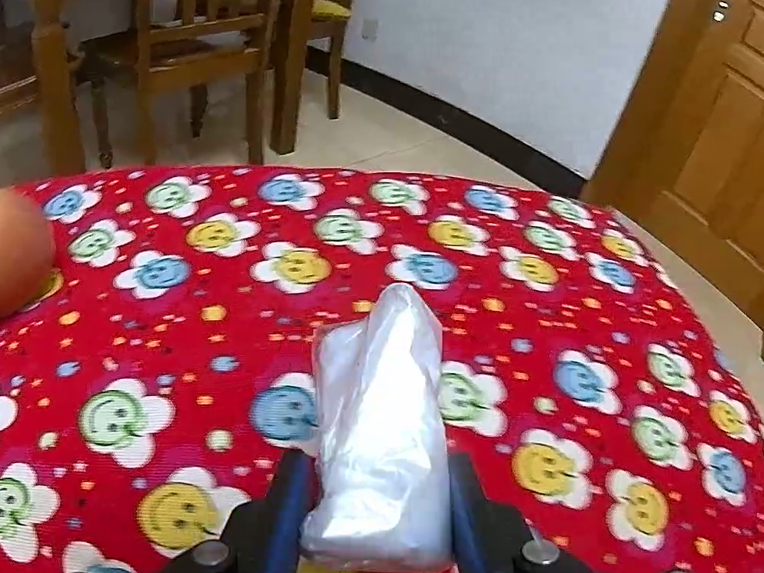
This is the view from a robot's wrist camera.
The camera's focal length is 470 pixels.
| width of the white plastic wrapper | 3.0 cm |
